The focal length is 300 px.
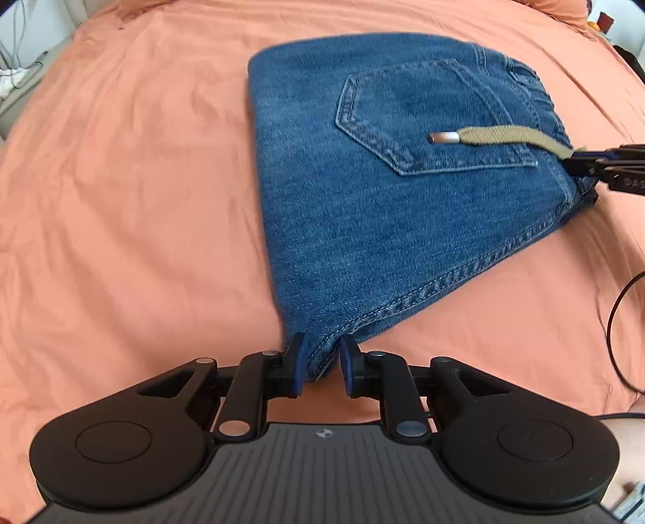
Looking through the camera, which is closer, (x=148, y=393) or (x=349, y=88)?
(x=148, y=393)

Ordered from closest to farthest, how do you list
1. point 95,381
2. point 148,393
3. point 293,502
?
1. point 293,502
2. point 148,393
3. point 95,381

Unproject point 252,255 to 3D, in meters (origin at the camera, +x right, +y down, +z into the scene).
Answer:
(-0.038, -0.009, 0.153)

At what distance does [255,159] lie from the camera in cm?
17.0

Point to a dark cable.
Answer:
(609,324)

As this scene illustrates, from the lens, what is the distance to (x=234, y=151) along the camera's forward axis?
17.1 centimetres

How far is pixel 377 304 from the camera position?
0.417 feet

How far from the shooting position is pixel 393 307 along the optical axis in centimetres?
12.9

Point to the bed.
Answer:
[120, 201]

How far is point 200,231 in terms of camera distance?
0.509 feet

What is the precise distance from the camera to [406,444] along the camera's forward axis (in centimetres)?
5.4

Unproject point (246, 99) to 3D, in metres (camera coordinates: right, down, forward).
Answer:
(-0.058, -0.127, 0.187)

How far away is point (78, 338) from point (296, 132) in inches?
6.94

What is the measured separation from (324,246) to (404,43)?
6.96 inches

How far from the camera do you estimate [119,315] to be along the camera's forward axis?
0.136 meters

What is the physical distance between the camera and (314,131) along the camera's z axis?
0.149m

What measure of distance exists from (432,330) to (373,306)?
0.045 m

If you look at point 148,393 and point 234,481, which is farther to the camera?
point 148,393

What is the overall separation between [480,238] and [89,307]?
0.222 m
